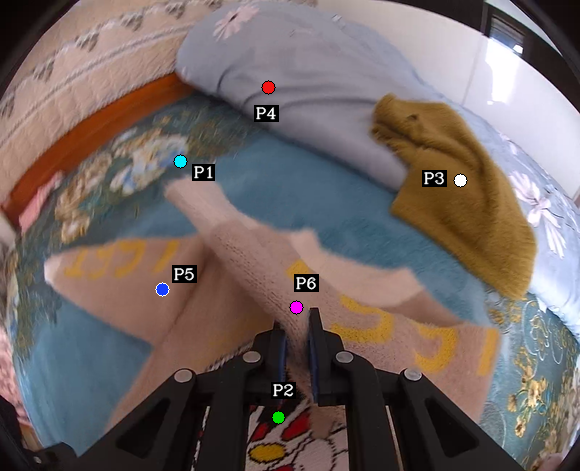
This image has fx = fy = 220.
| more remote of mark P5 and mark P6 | mark P5 |
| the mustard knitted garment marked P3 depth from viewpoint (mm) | 237 |
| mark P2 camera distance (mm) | 156 |
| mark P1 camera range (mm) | 374 |
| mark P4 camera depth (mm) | 364 |
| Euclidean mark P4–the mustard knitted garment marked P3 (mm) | 398 |
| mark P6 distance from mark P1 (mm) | 405 |
